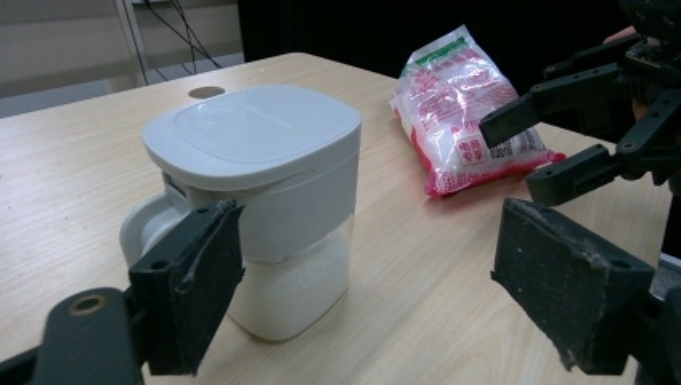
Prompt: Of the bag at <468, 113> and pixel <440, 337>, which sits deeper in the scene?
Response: bag at <468, 113>

